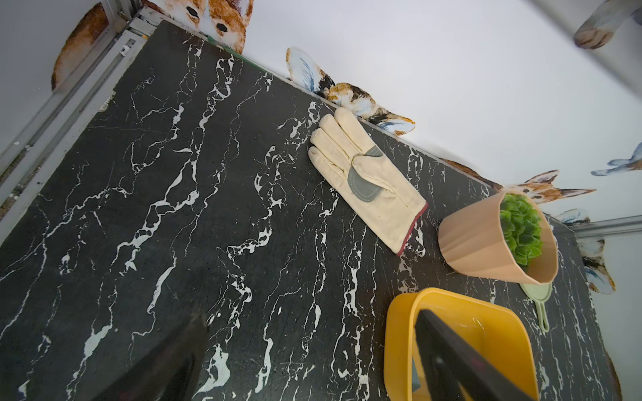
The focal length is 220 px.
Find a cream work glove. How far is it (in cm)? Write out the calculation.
Position in the image: (346, 156)
Endpoints: (319, 123), (410, 231)
Size in the image = sqrt((410 - 319)^2 + (231 - 123)^2) = 141 px
Physical size: about 24.2 cm
Depth = focal length * physical size / size in the image = 220 * 24.2 / 141 = 37.8 cm
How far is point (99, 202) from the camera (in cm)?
25.6
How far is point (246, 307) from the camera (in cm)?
28.0
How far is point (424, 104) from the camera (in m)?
0.42
